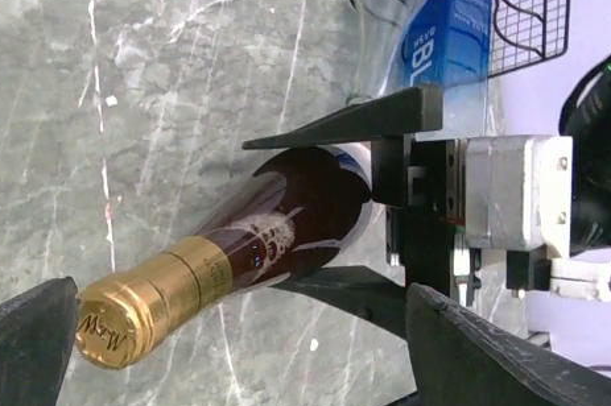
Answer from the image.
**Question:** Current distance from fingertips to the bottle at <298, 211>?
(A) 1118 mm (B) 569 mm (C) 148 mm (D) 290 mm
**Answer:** (C) 148 mm

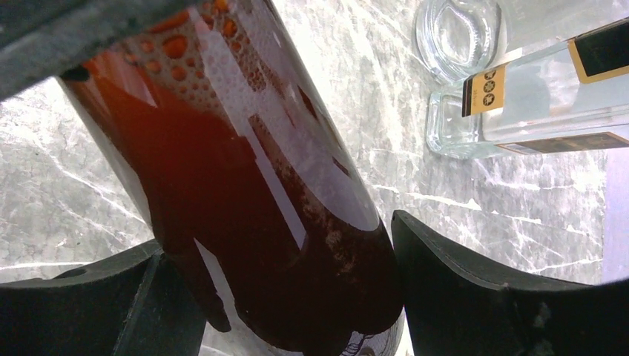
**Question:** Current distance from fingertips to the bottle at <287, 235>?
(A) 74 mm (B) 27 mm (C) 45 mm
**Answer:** (A) 74 mm

